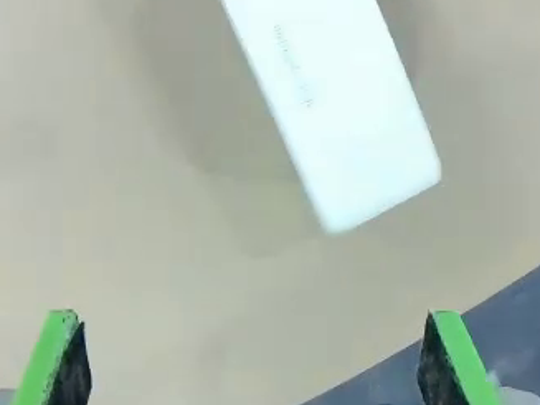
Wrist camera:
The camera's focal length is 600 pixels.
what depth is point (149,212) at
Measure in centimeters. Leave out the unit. 28.2
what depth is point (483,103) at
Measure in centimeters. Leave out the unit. 27.1
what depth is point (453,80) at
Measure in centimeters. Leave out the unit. 26.7
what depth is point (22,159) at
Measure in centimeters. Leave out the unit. 27.1
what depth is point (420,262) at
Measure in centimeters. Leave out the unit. 29.8
